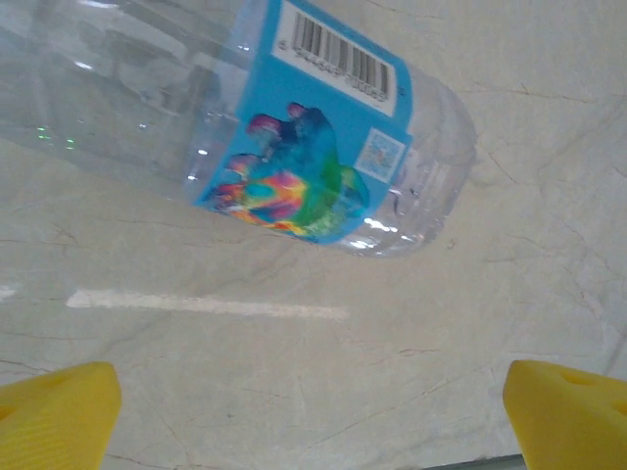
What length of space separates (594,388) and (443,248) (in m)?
0.148

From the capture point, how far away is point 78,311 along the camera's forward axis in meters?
0.153

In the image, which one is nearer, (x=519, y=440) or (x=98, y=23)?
(x=519, y=440)

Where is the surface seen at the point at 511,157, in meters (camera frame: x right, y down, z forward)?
(0.117, -0.046, 0.220)

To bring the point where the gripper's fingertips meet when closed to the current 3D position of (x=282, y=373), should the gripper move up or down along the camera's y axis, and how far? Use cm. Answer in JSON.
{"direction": "down", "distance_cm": 3.6}

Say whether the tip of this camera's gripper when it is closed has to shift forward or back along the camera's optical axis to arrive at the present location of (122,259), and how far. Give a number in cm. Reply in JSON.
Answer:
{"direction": "forward", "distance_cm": 6.1}

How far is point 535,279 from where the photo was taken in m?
0.259

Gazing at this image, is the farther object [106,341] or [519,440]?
[106,341]

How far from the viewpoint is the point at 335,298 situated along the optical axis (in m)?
0.199

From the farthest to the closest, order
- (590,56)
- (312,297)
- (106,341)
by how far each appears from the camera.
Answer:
(590,56) → (312,297) → (106,341)

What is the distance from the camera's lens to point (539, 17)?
0.200 meters

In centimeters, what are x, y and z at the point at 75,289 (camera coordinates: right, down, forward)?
(-9.1, 2.1, 15.0)

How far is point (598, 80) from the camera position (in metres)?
0.230

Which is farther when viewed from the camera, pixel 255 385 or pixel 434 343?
pixel 434 343

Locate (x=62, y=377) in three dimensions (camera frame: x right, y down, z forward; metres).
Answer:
(-0.051, 0.030, 0.080)

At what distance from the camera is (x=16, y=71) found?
123mm

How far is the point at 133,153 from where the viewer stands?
0.145 metres

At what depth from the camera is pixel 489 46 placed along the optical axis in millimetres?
193

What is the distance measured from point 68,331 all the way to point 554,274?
0.954 feet

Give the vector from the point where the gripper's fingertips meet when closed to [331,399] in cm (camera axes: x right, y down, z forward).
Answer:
(1.3, 5.7, 12.5)

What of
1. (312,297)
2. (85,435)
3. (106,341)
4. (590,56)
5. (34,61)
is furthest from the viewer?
(590,56)

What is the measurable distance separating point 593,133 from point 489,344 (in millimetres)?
151

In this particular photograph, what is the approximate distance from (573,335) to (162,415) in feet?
0.986

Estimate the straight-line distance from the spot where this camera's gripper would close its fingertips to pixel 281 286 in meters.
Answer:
0.094

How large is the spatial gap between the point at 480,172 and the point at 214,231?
0.149 meters

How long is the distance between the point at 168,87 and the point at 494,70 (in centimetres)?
16.2

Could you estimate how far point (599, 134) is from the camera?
24.4 centimetres
